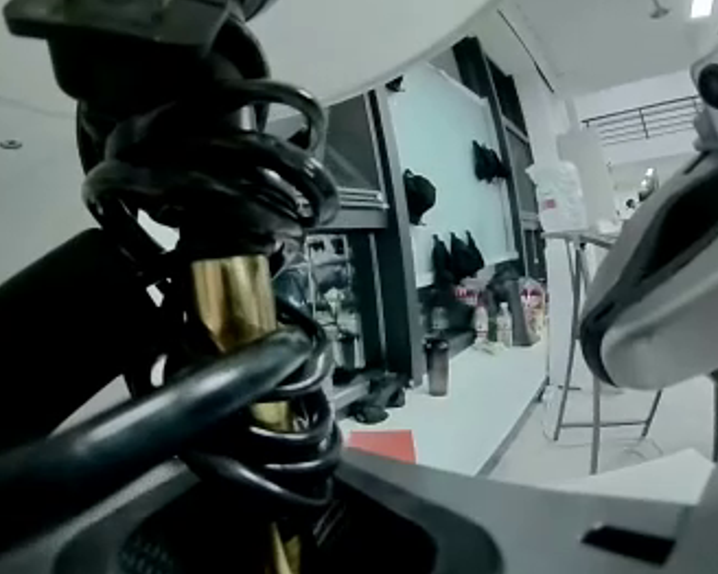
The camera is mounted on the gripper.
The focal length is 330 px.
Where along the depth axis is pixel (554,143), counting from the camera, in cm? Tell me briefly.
309 centimetres, roughly.

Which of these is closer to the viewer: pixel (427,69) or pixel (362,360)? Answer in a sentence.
I'd say pixel (362,360).

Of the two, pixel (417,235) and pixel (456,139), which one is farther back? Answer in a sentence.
It would be pixel (456,139).

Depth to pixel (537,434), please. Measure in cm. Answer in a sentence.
Pixel (537,434) sits about 152 centimetres away.

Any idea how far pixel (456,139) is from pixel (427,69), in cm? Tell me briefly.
~45 centimetres

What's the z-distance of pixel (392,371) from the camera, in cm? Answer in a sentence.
It's 134 centimetres away.

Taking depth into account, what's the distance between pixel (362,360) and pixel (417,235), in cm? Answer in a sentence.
The distance is about 60 centimetres.

